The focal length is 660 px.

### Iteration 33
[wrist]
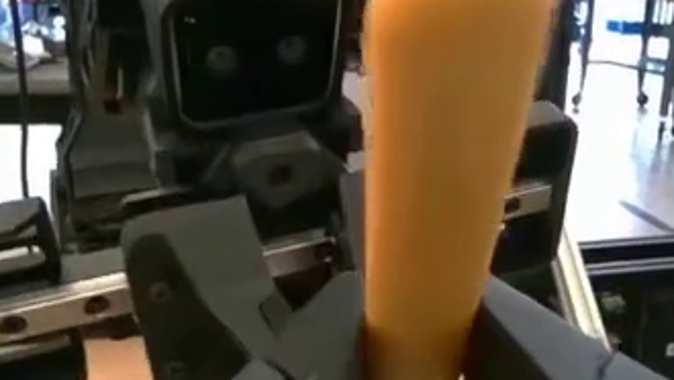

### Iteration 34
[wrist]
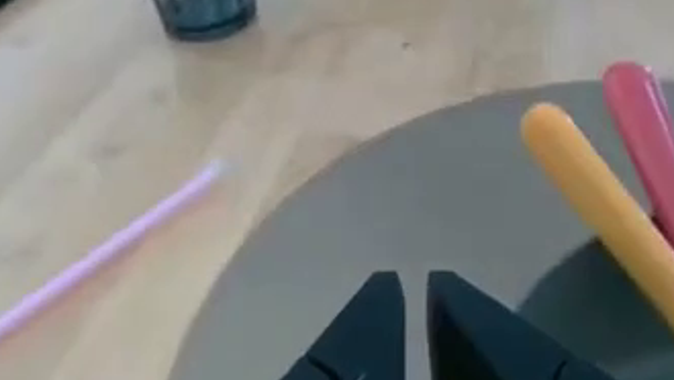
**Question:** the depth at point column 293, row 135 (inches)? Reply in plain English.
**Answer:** The range from the camera to point column 293, row 135 is 14.0 in.

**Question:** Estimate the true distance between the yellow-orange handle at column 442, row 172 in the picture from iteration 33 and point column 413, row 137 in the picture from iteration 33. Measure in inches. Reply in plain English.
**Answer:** In the real scene, the yellow-orange handle at column 442, row 172 in the picture from iteration 33 and point column 413, row 137 in the picture from iteration 33 are separated by 0.2 in, point to point.

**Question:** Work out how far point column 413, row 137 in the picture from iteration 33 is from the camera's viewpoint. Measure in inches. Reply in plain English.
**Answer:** Point column 413, row 137 in the picture from iteration 33 appears at a camera distance of 2.5 in.

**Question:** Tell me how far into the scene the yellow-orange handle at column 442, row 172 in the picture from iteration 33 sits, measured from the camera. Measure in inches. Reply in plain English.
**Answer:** The range from the camera to the yellow-orange handle at column 442, row 172 in the picture from iteration 33 is 2.6 in.

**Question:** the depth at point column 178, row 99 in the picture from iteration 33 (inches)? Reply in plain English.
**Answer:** Point column 178, row 99 in the picture from iteration 33 lies at roughly 6.5 in from the camera.

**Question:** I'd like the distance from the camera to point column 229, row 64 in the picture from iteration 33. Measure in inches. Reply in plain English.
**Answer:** In camera coordinates, point column 229, row 64 in the picture from iteration 33 has a depth of 6.4 in.

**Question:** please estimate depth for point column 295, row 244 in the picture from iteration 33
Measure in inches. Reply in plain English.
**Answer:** The depth of point column 295, row 244 in the picture from iteration 33 is 6.7 in.

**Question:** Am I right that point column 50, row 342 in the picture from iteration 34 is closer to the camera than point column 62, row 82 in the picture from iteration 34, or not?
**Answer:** yes

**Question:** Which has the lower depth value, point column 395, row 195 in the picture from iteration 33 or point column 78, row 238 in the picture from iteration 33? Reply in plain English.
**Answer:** Depth-wise, of point column 395, row 195 in the picture from iteration 33 and point column 78, row 238 in the picture from iteration 33, the nearer is point column 395, row 195 in the picture from iteration 33.

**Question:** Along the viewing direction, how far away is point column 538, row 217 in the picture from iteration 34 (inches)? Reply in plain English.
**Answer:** Measured from the camera, point column 538, row 217 in the picture from iteration 34 is 11.3 in away.

